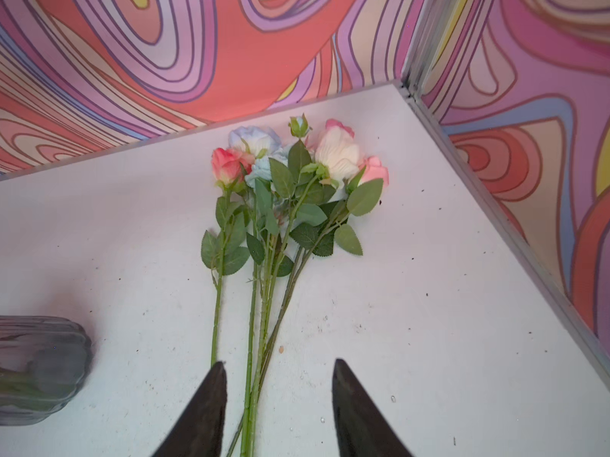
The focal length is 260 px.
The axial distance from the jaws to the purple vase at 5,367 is 9.4 centimeters.
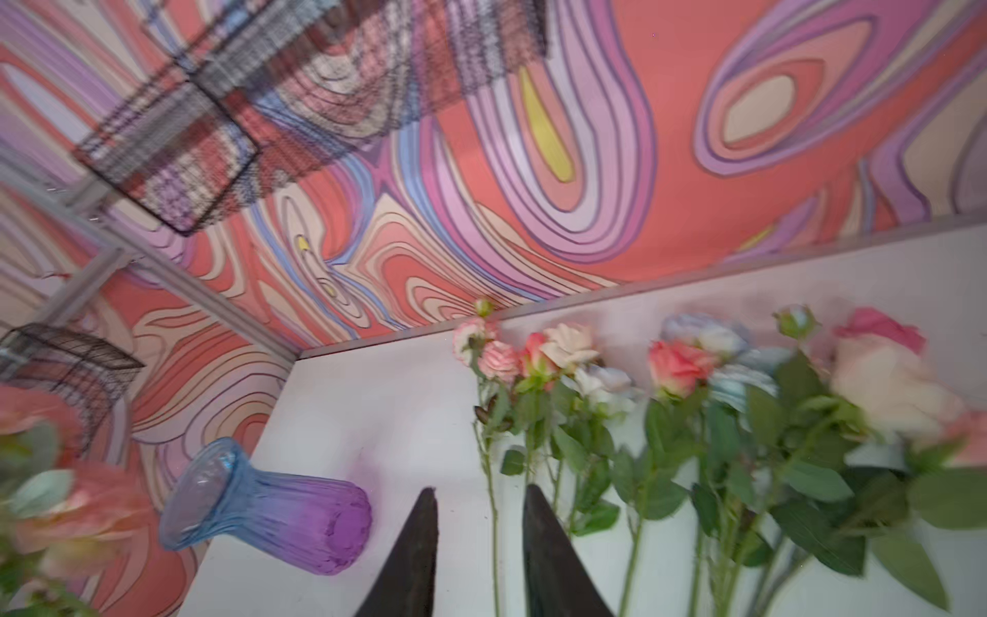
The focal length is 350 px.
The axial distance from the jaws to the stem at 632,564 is 12.8 centimeters.
